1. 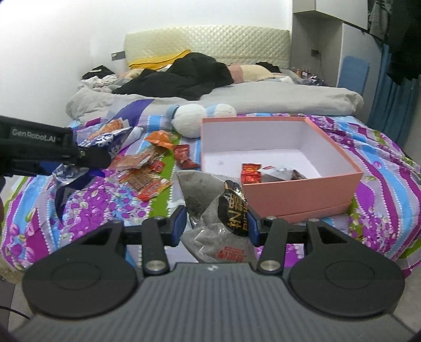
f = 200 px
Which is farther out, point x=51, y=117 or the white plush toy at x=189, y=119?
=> Point x=51, y=117.
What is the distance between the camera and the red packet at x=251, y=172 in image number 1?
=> 0.503 m.
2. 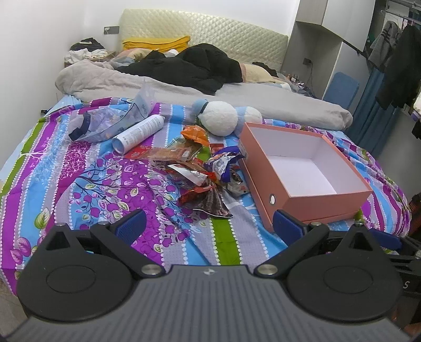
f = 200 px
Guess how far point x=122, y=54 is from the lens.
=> 1.036 m.
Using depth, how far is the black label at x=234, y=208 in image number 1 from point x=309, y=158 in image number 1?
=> 0.527 m.
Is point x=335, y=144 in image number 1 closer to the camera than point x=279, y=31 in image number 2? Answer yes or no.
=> Yes.
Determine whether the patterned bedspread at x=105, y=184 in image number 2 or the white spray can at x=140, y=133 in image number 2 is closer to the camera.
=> The patterned bedspread.
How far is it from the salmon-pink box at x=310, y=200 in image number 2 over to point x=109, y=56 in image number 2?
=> 1.956 m.
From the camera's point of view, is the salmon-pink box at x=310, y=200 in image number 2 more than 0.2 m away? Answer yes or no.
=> Yes.
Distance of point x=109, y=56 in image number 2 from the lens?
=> 1.481 m.
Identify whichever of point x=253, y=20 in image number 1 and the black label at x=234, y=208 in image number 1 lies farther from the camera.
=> Point x=253, y=20 in image number 1.
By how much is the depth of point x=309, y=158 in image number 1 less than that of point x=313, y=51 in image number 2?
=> 1.330 m.
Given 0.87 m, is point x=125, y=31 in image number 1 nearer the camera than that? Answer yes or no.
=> No.
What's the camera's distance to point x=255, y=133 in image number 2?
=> 0.603 m.
